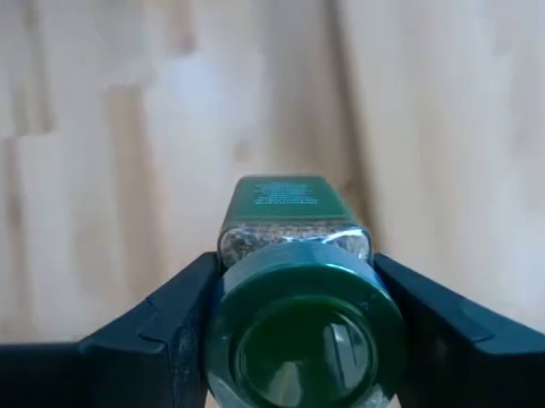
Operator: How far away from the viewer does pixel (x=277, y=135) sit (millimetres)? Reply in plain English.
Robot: In this image, the depth of pixel (x=277, y=135) is roughly 331 millimetres.
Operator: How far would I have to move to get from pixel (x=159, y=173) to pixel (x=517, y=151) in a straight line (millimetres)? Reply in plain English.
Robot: Pixel (x=517, y=151) lies at a distance from pixel (x=159, y=173) of about 303 millimetres.
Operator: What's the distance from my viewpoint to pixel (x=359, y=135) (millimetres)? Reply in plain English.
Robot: The z-distance from the camera to pixel (x=359, y=135) is 297 millimetres.
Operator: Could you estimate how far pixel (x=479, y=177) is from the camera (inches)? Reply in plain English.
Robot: Pixel (x=479, y=177) lies at roughly 12.1 inches from the camera.
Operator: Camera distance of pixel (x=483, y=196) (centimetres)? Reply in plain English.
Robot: Pixel (x=483, y=196) has a depth from the camera of 30.6 centimetres.
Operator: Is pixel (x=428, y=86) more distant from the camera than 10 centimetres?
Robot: Yes
